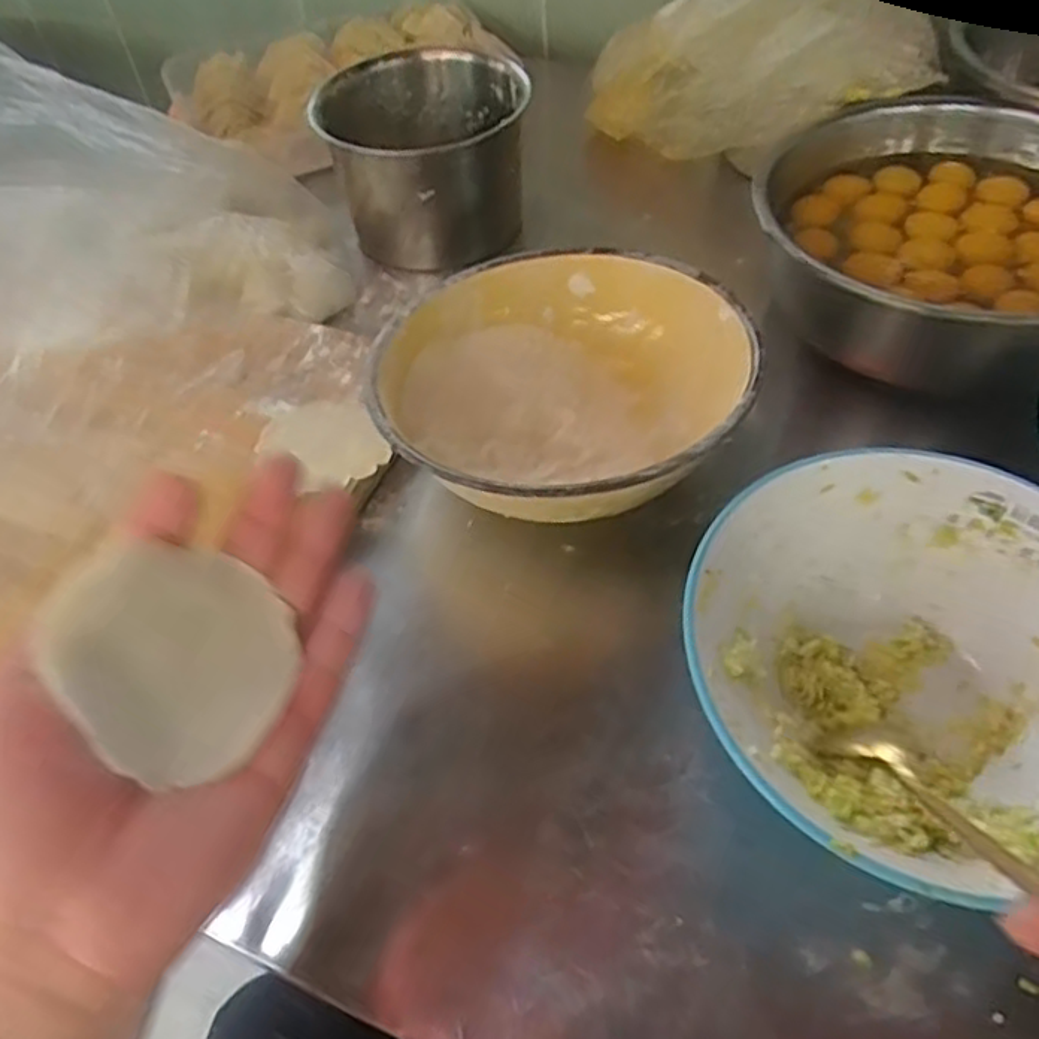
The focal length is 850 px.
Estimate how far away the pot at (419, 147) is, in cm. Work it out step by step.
Edges: (419, 47), (419, 273)
Physical span ~ 16.4 cm
Apparent span = 273 - 47 = 226 px
Distance from the camera = focal length * physical span / apparent span = 850 * 16.4 / 226 = 61.7 cm
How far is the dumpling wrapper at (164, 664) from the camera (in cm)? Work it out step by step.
Edges: (29, 657), (302, 657)
Physical span ~ 8.5 cm
Apparent span = 302 - 29 = 273 px
Distance from the camera = focal length * physical span / apparent span = 850 * 8.5 / 273 = 26.5 cm
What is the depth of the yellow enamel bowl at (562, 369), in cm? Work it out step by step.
Edges: (369, 384), (758, 384)
Physical span ~ 21.2 cm
Apparent span = 758 - 369 = 389 px
Distance from the camera = focal length * physical span / apparent span = 850 * 21.2 / 389 = 46.3 cm
